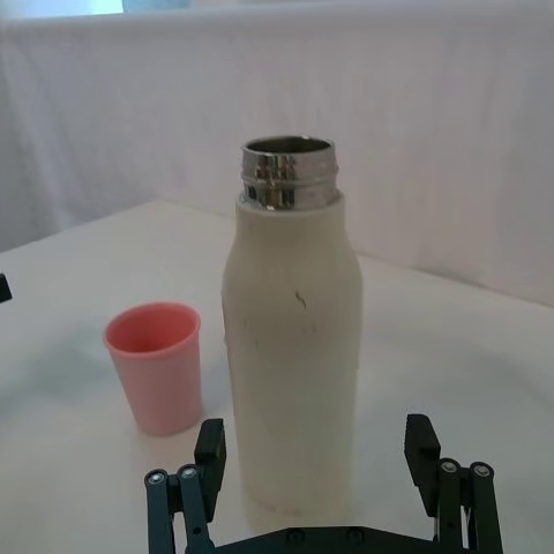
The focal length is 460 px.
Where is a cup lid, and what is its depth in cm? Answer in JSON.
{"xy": [155, 369], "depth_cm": 30.2}
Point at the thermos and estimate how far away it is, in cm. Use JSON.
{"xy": [291, 347], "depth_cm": 20.0}
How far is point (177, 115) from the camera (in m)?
0.697
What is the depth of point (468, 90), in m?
0.451
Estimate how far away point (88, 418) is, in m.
0.358
